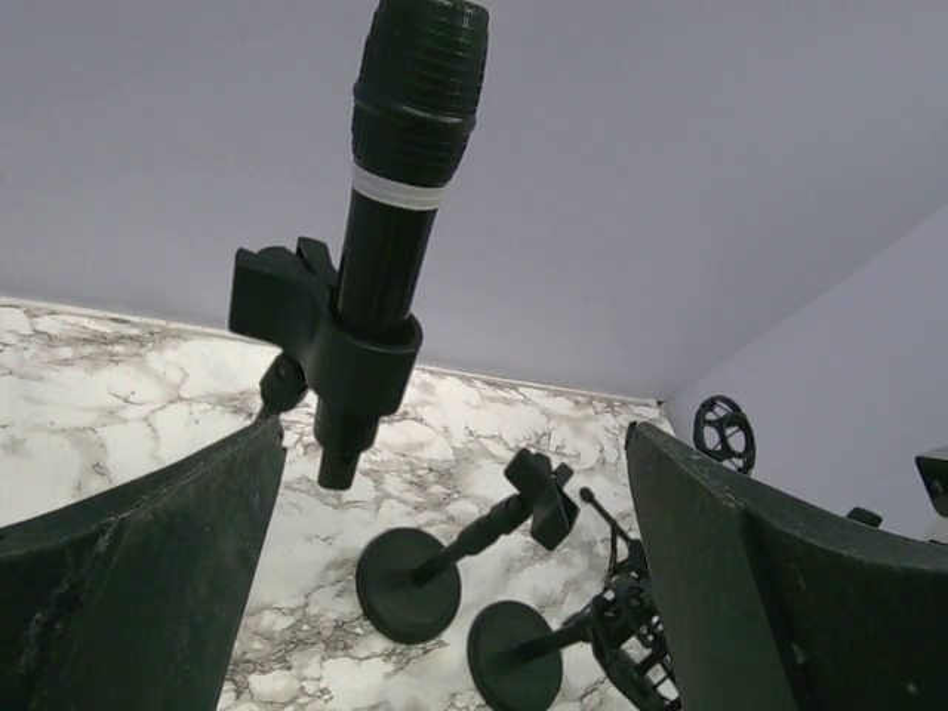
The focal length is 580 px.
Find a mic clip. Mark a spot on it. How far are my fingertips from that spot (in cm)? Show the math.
Where the fingertips would meet: pixel (453, 435), depth: about 14.9 cm
Mic clip: pixel (282, 288), depth: about 26.1 cm
Forward = object depth - fingertip depth = 26.1 - 14.9 = 11.2 cm
Right of the fingertips: about -8.2 cm
Down from the fingertips: about -5.2 cm
Total distance = sqrt(forward^2 + right^2 + down^2) = sqrt(11.2^2 + (-8.2)^2 + (-5.2)^2) = 14.8 cm
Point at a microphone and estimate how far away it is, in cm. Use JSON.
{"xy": [416, 92], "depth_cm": 19.1}
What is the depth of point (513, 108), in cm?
49.3
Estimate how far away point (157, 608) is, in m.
0.092
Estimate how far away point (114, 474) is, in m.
0.473
